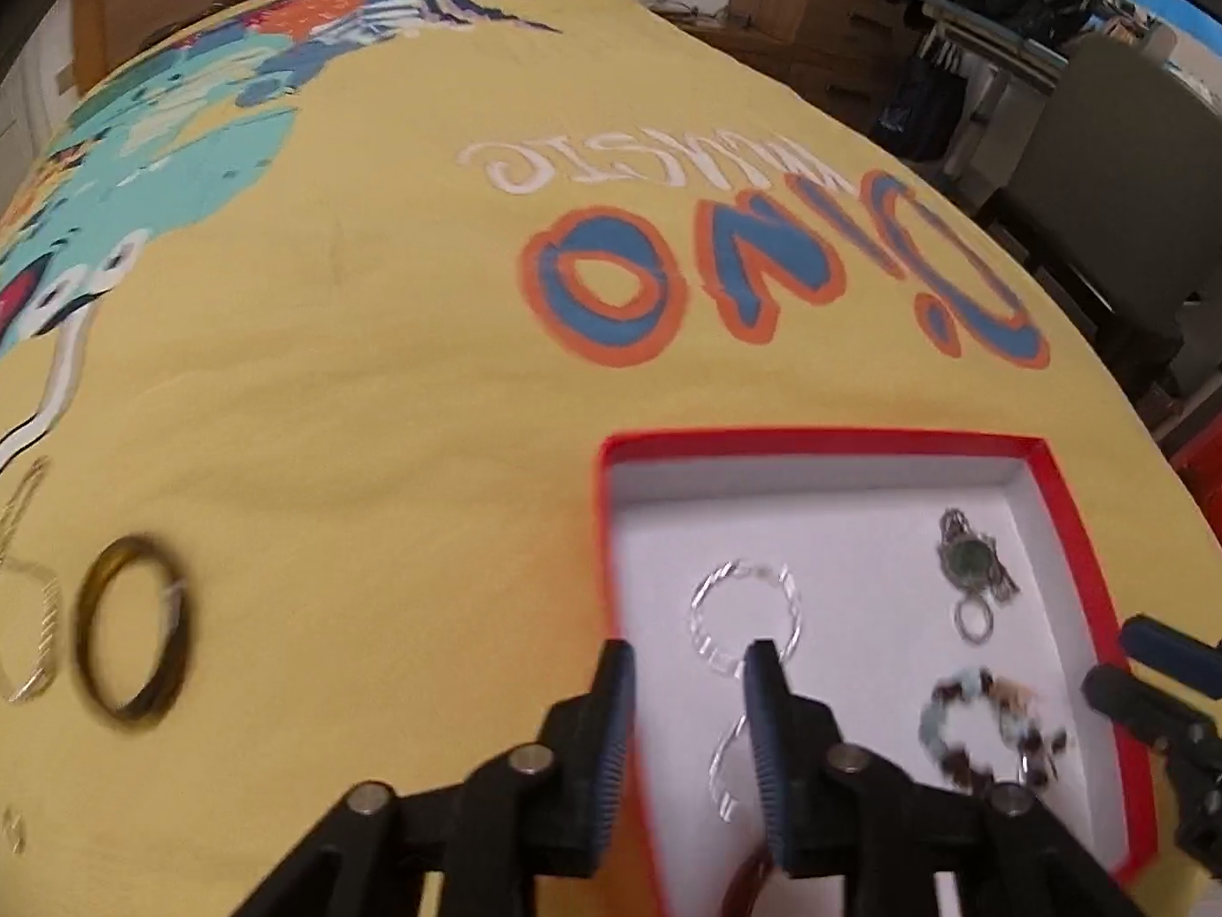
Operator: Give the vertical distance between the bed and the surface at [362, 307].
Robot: approx. 0.0 inches
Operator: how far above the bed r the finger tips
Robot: approx. 1.6 inches
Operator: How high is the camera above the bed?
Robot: approx. 6.7 inches
